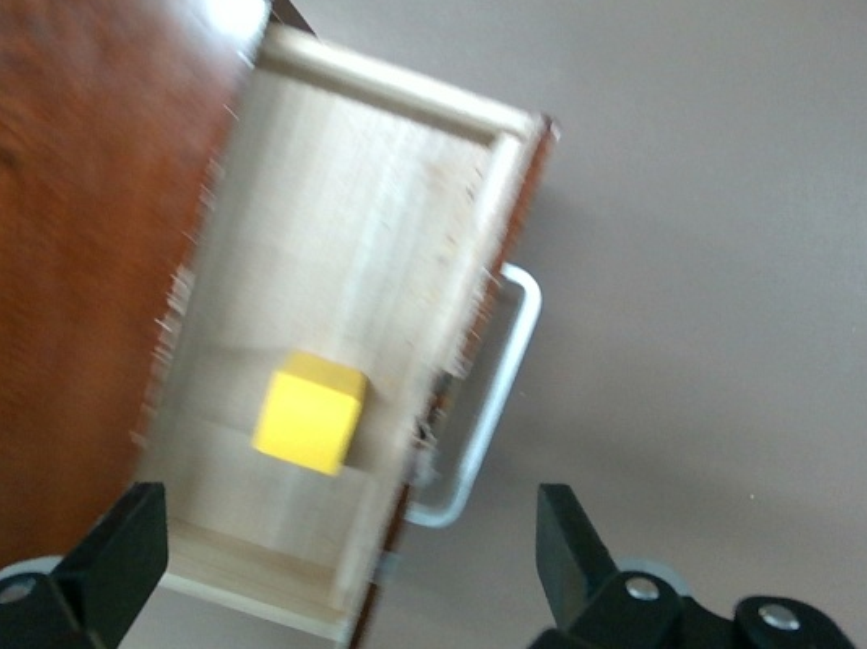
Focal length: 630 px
Is the block on the gripper's line, within 0.03 meters? Yes or no?
No
From the wrist camera's point of view, how high or low is the drawer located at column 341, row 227 relative to the gripper's aim (m)? Roughly is fine.
0.07 up
The drawer — left of the gripper or not? Yes or no?
Yes
